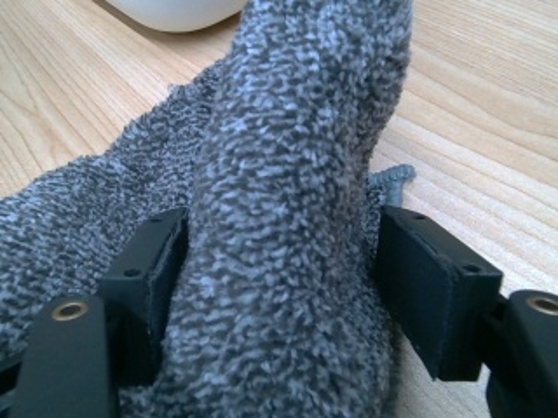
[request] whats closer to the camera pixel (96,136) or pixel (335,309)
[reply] Pixel (335,309)
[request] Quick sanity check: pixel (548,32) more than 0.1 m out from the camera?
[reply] Yes
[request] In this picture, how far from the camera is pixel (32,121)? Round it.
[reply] 0.15 m
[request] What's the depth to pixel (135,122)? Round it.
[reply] 0.14 m
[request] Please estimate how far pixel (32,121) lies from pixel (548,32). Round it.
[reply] 0.22 m
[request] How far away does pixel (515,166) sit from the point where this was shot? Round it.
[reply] 0.14 m
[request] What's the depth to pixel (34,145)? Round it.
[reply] 0.14 m
